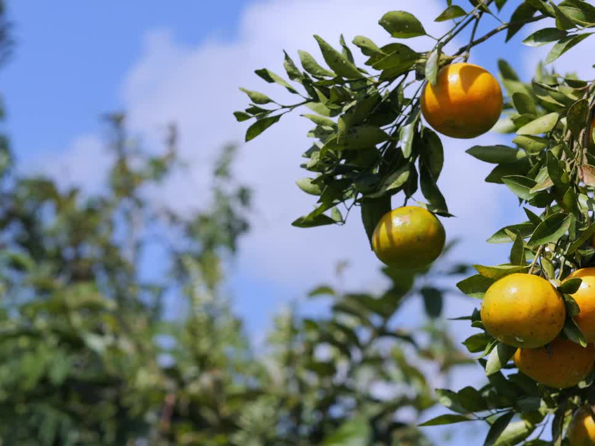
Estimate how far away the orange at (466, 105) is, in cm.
177.1
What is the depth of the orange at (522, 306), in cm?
160.1
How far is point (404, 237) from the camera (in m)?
1.785
